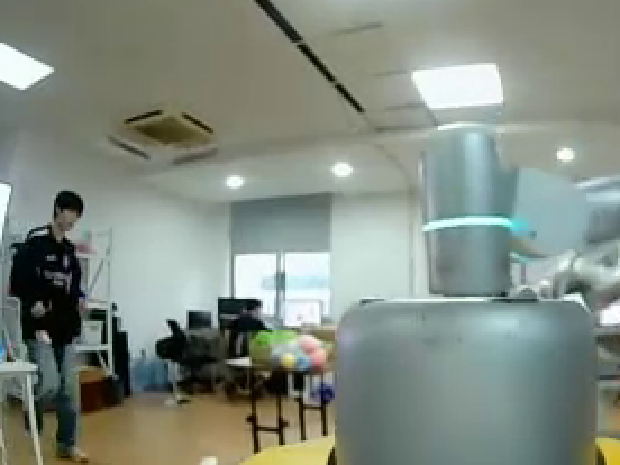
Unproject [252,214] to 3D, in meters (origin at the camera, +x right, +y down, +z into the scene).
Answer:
(-0.722, -0.218, 5.912)

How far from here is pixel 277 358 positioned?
2.22m

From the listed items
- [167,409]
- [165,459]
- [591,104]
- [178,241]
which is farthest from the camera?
[178,241]

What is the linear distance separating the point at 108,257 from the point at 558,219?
4952 mm

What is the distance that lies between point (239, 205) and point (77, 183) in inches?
84.42

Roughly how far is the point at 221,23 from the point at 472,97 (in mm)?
1957

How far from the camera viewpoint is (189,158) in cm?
497.9

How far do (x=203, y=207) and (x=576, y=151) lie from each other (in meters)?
4.51

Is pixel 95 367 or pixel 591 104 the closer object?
pixel 591 104

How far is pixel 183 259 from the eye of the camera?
5.83 meters

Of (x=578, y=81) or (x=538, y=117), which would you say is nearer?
(x=578, y=81)

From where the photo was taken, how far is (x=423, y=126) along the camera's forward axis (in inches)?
158.98

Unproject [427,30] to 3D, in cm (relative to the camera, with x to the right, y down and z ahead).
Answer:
(64.2, -122.3, 262.6)

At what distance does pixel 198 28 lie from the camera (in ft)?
8.86

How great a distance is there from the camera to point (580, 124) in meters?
3.49

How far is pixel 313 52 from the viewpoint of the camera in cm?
297.8

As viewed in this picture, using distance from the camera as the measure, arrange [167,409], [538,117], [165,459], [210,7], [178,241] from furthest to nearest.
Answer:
[178,241] > [167,409] > [538,117] > [165,459] > [210,7]

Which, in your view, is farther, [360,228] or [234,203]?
[234,203]

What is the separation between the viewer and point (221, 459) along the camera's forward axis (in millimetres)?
2889

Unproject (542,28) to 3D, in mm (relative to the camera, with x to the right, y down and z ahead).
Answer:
(1296, -1248, 2396)

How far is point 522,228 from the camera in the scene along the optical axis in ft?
1.65

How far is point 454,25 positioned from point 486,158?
244.0 centimetres

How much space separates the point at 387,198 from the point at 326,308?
1387 mm
